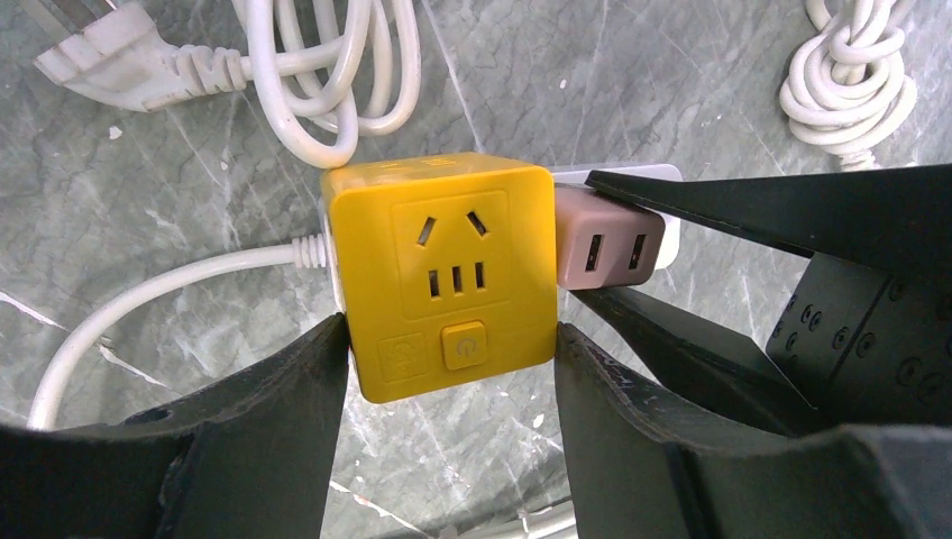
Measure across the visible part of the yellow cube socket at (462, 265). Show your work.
Physical span ≈ 5.7 cm
Endpoints: (343, 288), (555, 248)
Apparent span = √((555 − 343)² + (288 − 248)²) = 216 px
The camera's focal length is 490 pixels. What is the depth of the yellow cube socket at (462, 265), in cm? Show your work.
Depth = focal length × physical span / apparent span = 490 × 5.7 / 216 = 12.9 cm
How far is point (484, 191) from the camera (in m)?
0.124
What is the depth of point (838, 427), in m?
0.114
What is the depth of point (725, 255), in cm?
28.2
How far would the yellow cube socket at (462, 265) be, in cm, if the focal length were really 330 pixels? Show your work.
Depth = focal length × physical span / apparent span = 330 × 5.7 / 216 = 8.7 cm
